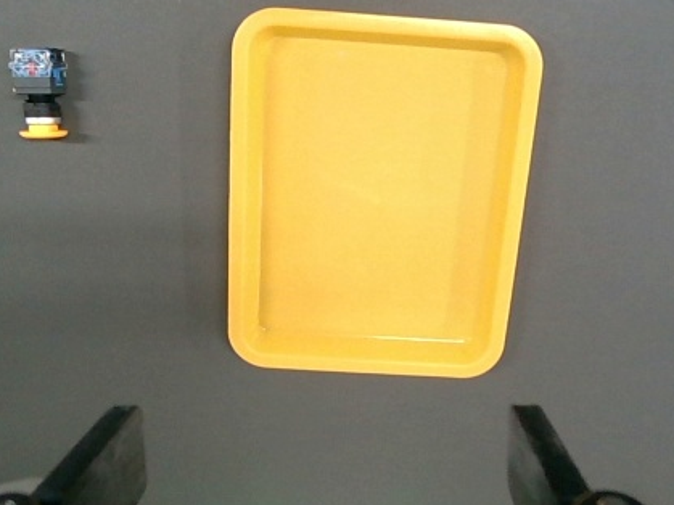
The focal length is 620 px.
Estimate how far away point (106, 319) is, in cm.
61.7
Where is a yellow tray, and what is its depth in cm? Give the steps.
Pixel: (380, 134)
Opposite edges: (369, 372), (390, 16)
Apparent span = √((390 − 369)² + (372 − 16)²) = 357 px
Real span ≈ 33.3 cm
Depth = focal length × real span / apparent span = 620 × 33.3 / 357 = 57.8 cm
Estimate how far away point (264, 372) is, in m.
0.633
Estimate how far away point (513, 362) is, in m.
0.634
